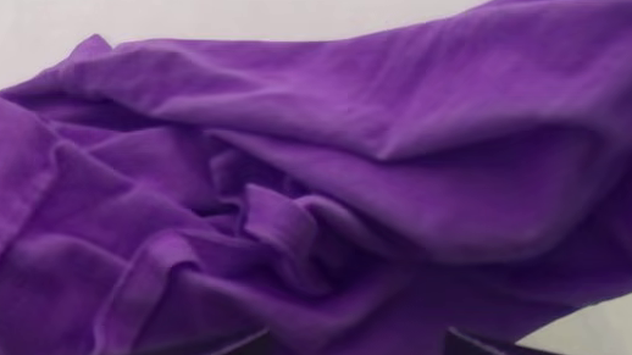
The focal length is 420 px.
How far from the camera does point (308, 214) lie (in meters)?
0.159

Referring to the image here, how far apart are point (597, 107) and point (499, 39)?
48 millimetres

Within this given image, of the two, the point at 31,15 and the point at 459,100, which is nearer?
the point at 459,100

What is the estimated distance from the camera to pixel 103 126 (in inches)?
7.77

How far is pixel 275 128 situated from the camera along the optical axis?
184 millimetres

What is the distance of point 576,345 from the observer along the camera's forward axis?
0.973 feet

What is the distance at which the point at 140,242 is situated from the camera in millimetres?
156

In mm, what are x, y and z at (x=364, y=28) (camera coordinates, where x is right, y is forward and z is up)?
(40, 358, 134)

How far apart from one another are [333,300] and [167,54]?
14.7 centimetres

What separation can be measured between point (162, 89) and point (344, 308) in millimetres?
139

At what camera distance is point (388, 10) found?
1.289ft

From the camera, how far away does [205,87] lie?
0.662ft

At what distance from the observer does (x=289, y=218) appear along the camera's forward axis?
0.155 meters

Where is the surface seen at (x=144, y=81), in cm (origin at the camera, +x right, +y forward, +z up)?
(-8.9, 20.2, 5.2)

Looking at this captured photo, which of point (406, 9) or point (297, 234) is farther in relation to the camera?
point (406, 9)

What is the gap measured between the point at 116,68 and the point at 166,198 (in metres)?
0.084

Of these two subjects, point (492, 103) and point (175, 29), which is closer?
point (492, 103)
